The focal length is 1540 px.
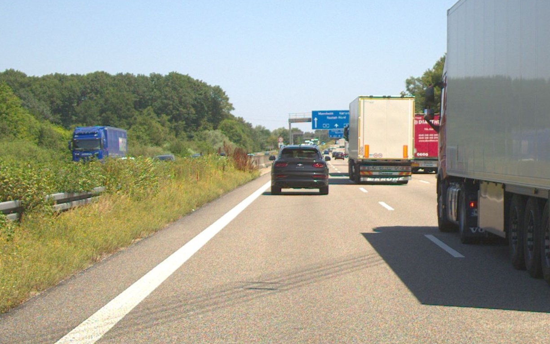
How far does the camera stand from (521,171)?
63.4ft

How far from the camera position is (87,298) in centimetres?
1609

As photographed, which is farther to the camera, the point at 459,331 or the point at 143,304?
the point at 143,304

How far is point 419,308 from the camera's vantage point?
15.2m

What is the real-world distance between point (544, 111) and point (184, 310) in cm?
517

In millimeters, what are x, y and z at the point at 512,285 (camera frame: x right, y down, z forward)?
(2731, 1301, 17669)

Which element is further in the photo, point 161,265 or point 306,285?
point 161,265

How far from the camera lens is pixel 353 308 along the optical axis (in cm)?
1508

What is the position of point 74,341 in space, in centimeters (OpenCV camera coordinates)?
(-160, 134, 1234)

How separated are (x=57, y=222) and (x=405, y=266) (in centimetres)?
548

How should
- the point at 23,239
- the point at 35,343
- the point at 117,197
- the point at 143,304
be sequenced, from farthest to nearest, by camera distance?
the point at 117,197
the point at 23,239
the point at 143,304
the point at 35,343

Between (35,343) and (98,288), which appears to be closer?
(35,343)

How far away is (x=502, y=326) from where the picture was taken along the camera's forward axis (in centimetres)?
1354

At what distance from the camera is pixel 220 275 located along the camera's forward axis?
62.5 ft

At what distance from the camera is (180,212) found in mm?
33091

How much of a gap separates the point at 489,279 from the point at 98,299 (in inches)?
199

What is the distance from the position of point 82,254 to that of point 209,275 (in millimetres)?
2052

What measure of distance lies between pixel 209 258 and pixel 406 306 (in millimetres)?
6933

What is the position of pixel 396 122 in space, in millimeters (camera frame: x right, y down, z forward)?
(5397, -2183, 68595)

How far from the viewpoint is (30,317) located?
46.6 feet

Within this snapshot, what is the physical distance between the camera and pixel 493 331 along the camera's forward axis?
517 inches

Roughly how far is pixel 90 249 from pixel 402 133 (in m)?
47.6

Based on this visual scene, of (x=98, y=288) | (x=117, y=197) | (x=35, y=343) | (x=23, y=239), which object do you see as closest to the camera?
(x=35, y=343)
